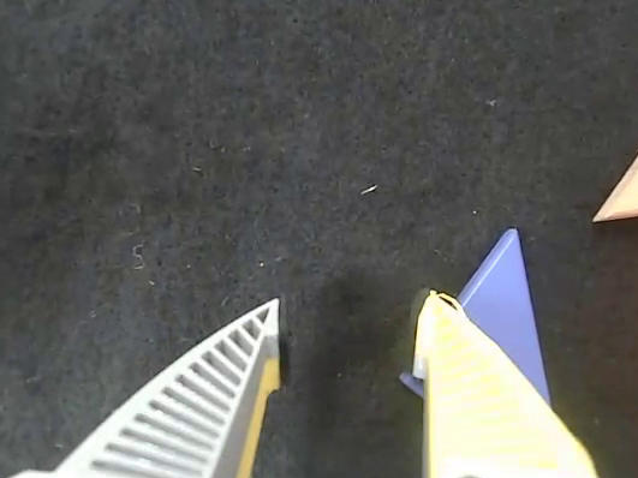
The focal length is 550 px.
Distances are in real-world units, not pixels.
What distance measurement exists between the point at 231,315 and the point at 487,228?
2.82 inches

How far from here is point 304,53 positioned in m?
0.154

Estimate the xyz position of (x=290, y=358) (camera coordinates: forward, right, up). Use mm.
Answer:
(142, -7, -31)

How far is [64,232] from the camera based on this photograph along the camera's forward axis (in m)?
0.148

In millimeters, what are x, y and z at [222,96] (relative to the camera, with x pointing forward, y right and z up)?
(153, -27, 40)

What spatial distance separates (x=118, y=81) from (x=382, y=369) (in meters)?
0.108

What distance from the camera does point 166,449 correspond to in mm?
82

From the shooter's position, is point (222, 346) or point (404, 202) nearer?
point (222, 346)

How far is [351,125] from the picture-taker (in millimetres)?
151

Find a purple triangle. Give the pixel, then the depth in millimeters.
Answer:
(507,298), 140 millimeters

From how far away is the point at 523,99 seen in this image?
151 millimetres

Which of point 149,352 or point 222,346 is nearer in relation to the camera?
point 222,346

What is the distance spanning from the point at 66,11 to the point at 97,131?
38 millimetres

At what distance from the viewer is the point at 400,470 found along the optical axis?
138 mm

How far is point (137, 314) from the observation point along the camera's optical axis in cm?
14.5

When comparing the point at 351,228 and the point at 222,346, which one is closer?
the point at 222,346

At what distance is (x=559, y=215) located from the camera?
14.6cm

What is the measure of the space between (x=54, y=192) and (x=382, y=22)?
0.103 metres
